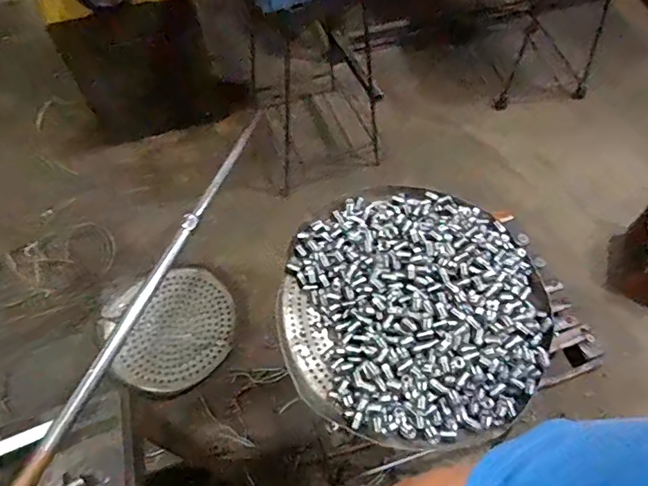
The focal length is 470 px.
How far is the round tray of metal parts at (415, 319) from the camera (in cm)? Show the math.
Opposite edges: (276, 321), (553, 322)
Actual size ≈ 39.8 cm
Apparent size = √((553 − 276)² + (322 − 321)²) = 277 px
Depth = focal length × actual size / apparent size = 470 × 39.8 / 277 = 67.5 cm
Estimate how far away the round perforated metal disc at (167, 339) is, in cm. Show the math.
Opposite edges: (98, 323), (235, 323)
Actual size ≈ 41.1 cm
Apparent size = 235 − 98 = 137 px
Depth = focal length × actual size / apparent size = 470 × 41.1 / 137 = 141.0 cm
